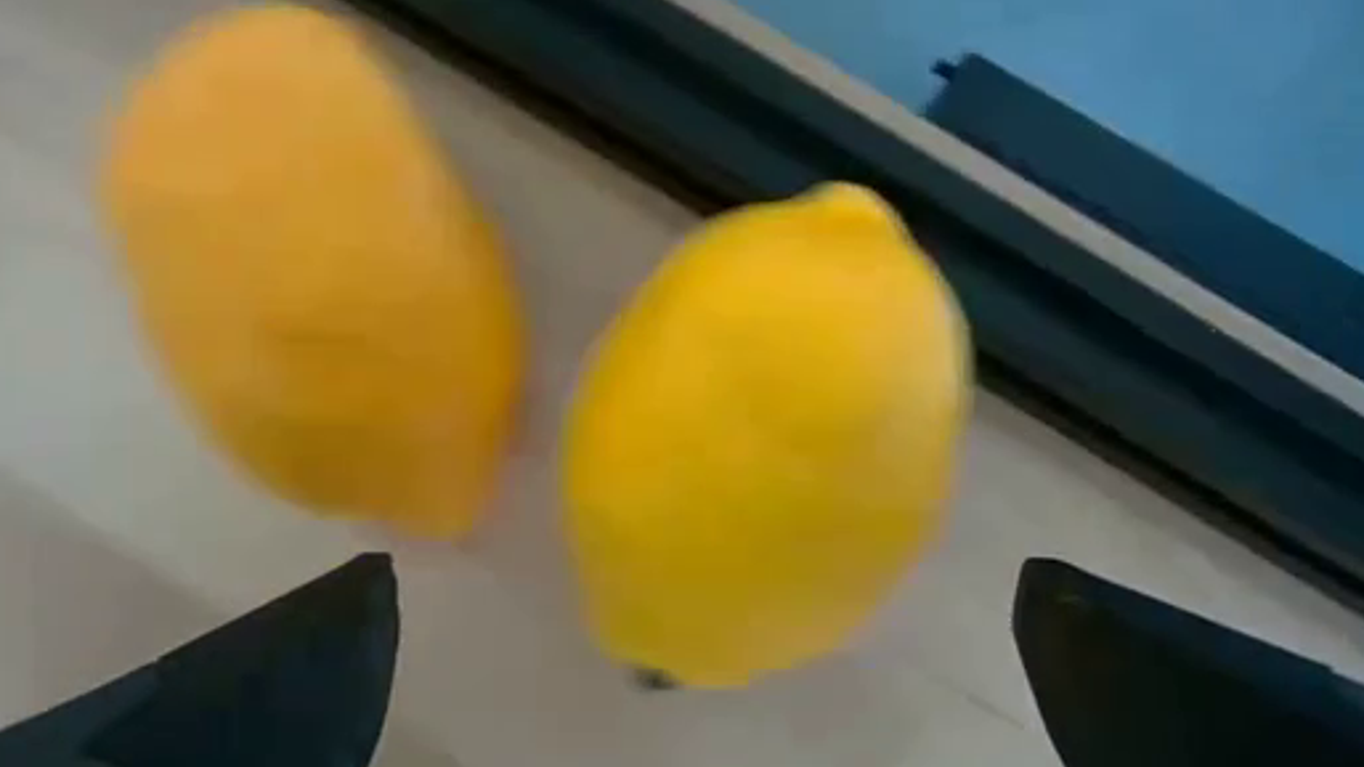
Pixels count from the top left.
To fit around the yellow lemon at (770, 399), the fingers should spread 0.06 metres.
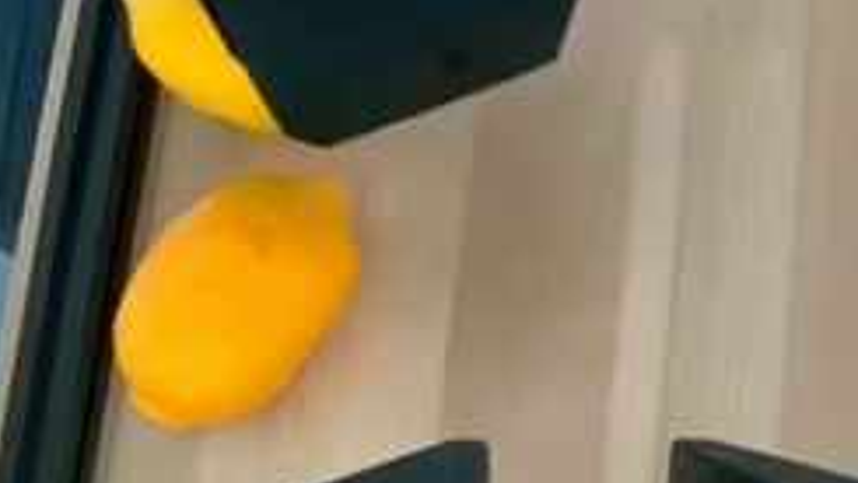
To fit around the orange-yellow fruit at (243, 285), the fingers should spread 0.05 metres.
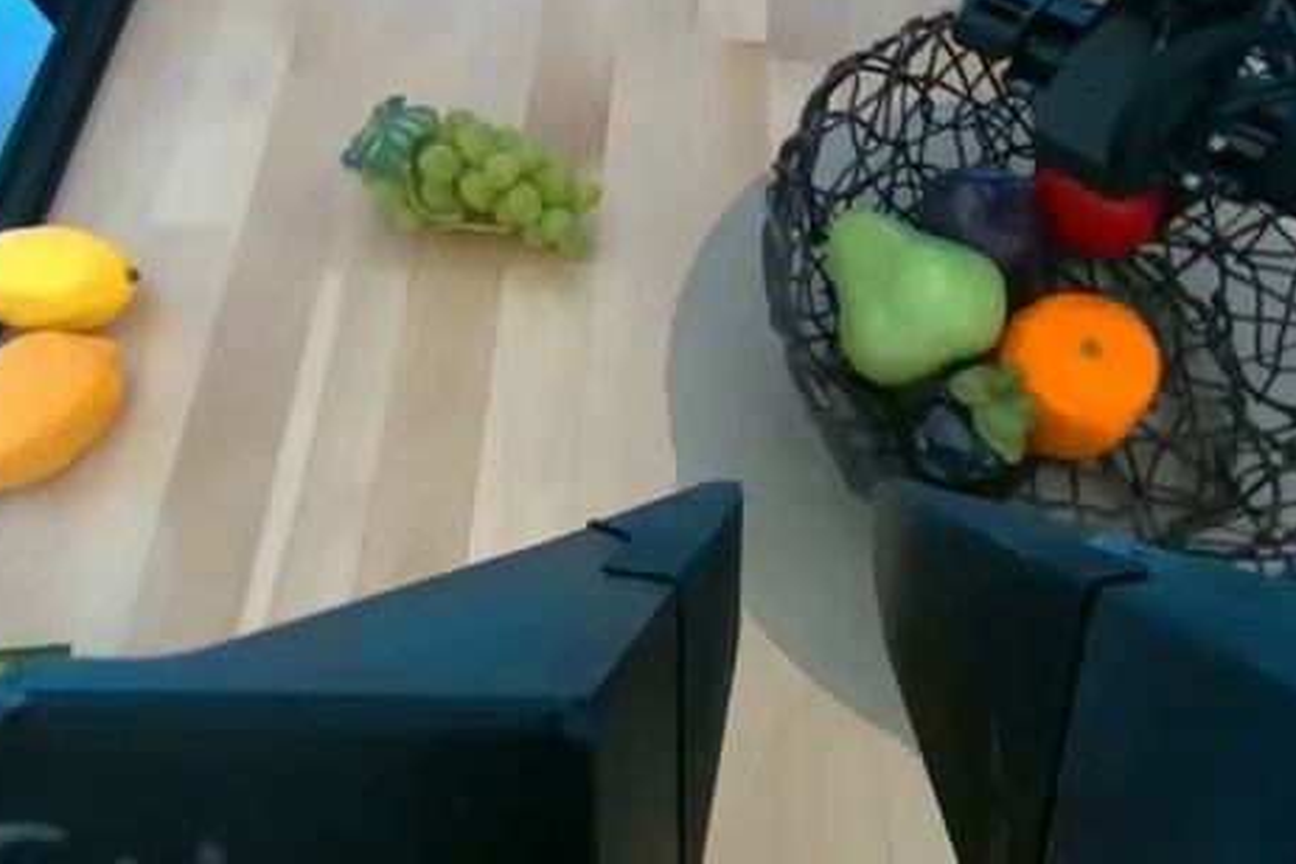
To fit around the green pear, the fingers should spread 0.07 metres.
